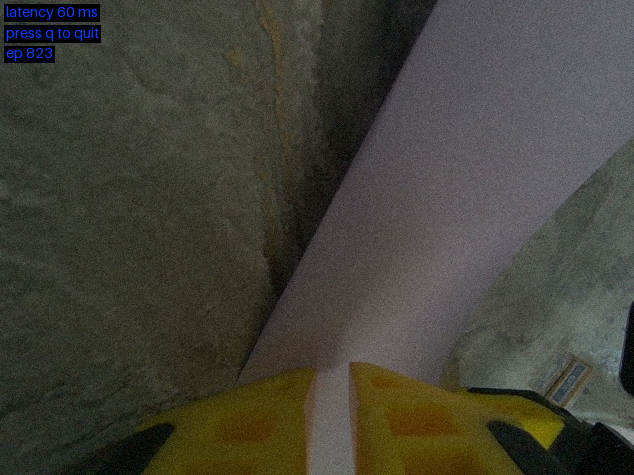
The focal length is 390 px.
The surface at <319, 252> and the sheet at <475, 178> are fifty millimetres apart.
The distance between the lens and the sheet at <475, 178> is ninety-nine millimetres.
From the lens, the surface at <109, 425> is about sixty-one millimetres away.
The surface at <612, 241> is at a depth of two hundred fifty millimetres.
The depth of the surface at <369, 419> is sixty-four millimetres.
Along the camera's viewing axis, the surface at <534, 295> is one hundred eighty-seven millimetres out.
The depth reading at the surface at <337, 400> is one hundred six millimetres.
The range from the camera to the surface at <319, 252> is seventy-four millimetres.
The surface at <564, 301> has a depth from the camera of two hundred thirty-eight millimetres.
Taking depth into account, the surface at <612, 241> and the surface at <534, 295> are one hundred nine millimetres apart.
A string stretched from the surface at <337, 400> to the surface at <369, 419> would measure forty-four millimetres.
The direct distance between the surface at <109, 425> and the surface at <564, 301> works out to two hundred fifty-five millimetres.
